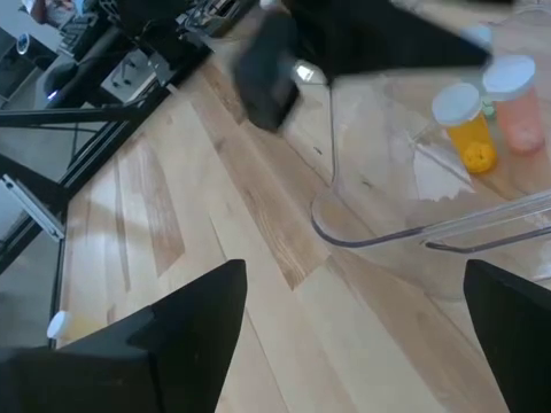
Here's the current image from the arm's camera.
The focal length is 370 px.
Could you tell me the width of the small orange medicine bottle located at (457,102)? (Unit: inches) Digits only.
0.9
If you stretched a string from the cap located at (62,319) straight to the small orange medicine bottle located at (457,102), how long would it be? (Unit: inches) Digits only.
16.0
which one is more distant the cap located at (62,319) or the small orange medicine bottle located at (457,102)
cap
